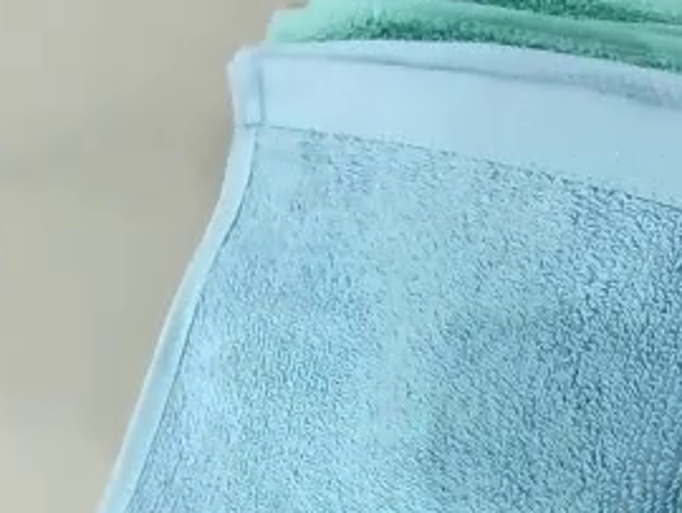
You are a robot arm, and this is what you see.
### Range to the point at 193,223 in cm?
29.7 cm

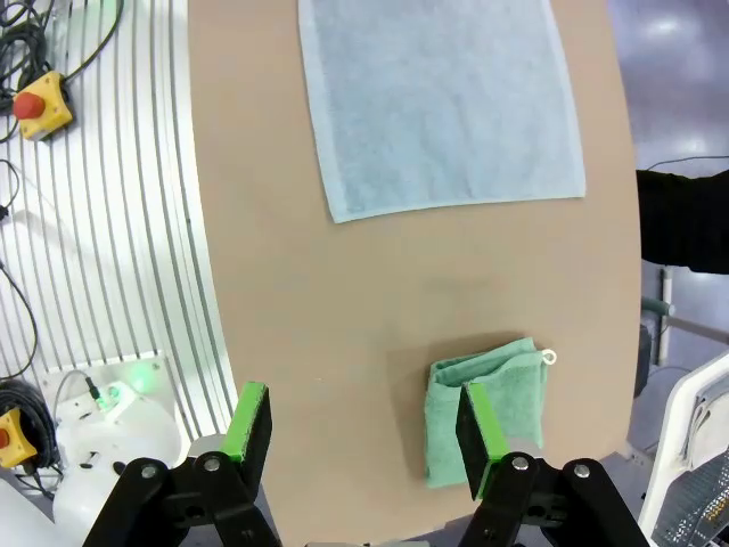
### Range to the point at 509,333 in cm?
50.4 cm

